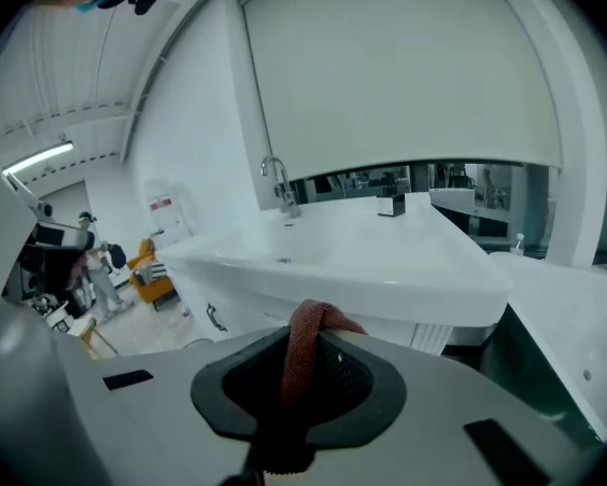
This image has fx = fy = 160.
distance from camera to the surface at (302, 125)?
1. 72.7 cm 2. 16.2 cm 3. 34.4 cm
1. 72.7 cm
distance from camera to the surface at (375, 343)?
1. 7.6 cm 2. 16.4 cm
1. 7.6 cm
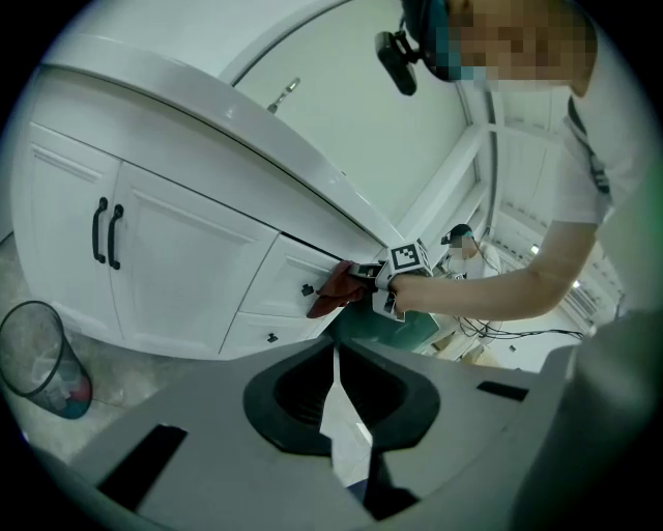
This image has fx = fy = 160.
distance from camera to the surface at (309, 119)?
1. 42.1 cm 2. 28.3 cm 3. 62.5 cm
3. 62.5 cm
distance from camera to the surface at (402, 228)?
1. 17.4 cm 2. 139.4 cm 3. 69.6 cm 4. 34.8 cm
2. 139.4 cm
